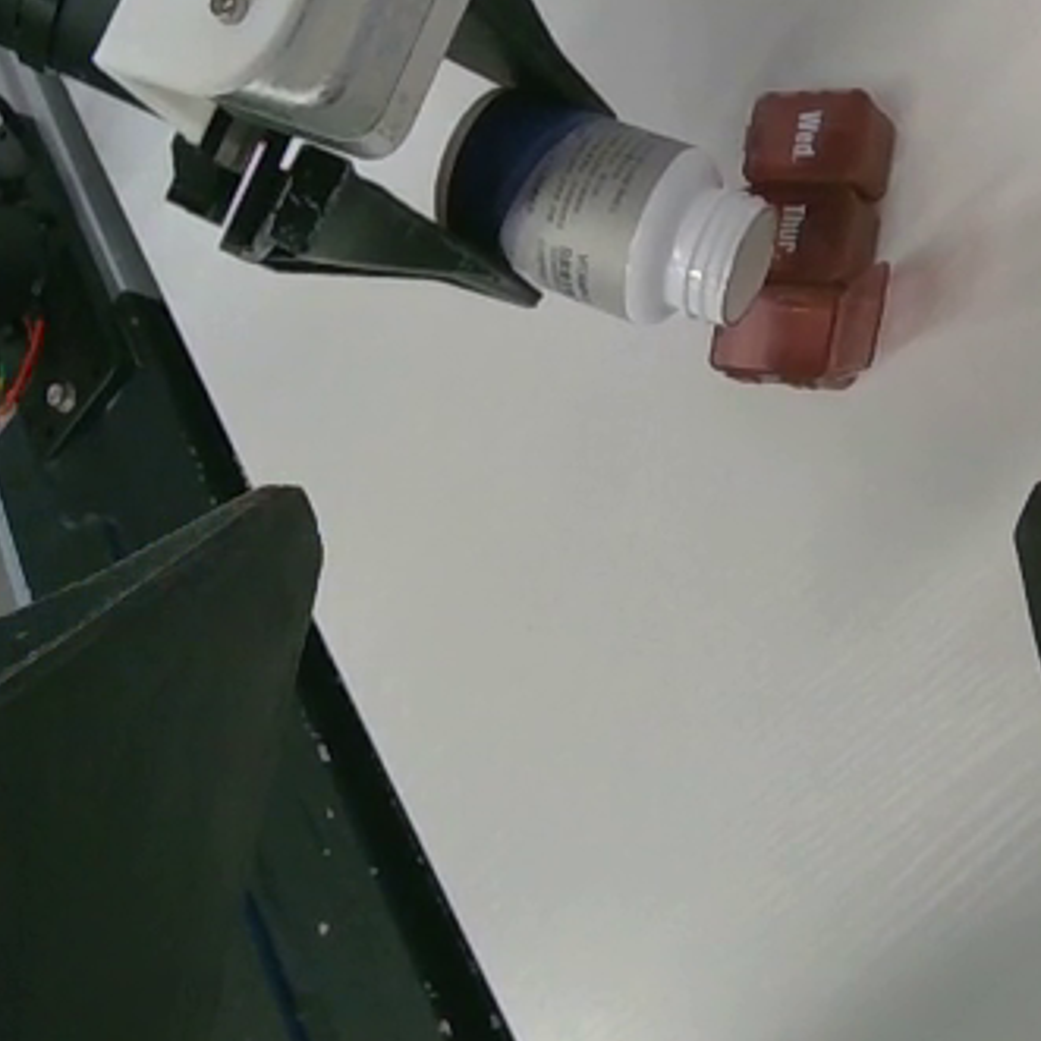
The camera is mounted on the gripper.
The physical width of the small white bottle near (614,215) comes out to 4.8 cm.
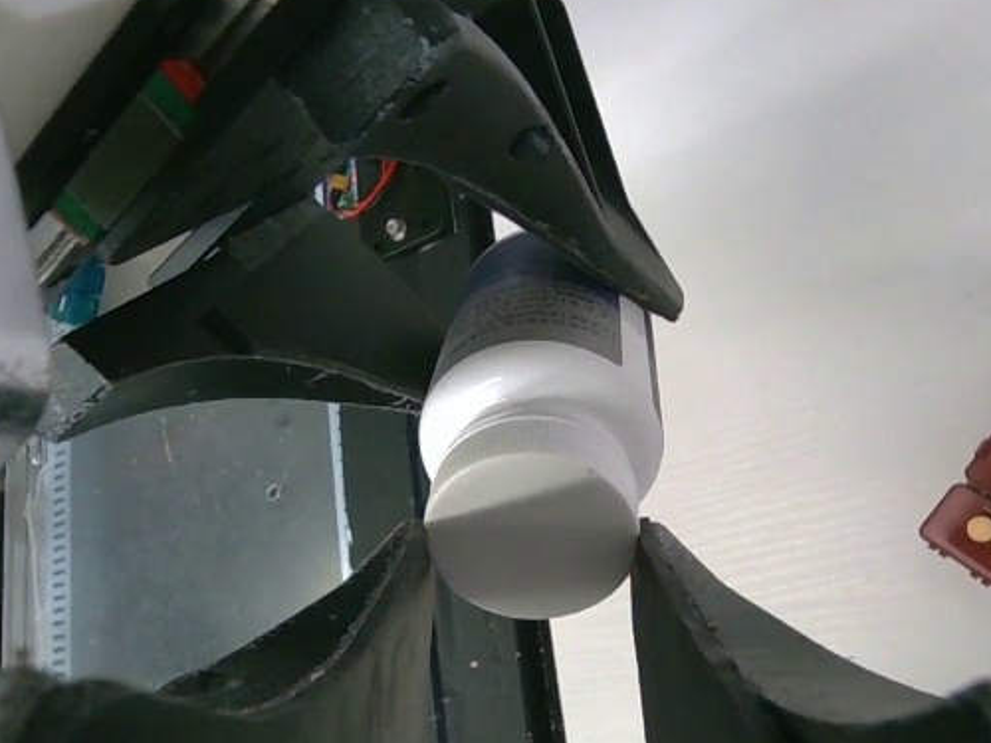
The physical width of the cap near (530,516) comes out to 3.7 cm.
